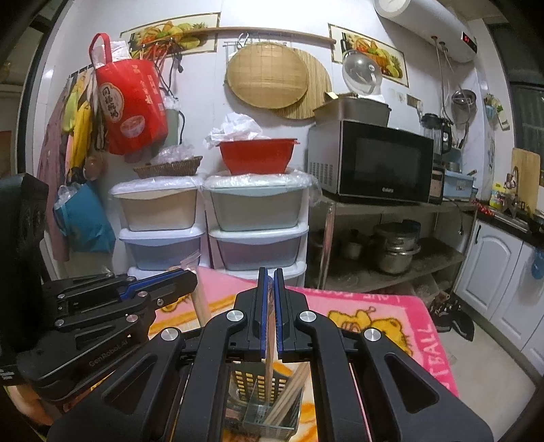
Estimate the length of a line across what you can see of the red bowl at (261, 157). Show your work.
True span ≈ 23.8 cm
Edge pixels: (222, 158), (291, 155)
Span in pixels = √((291 − 222)² + (158 − 155)²) = 69 px
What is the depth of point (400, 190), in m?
0.644
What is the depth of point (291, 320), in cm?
8.1
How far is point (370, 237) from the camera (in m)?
1.038
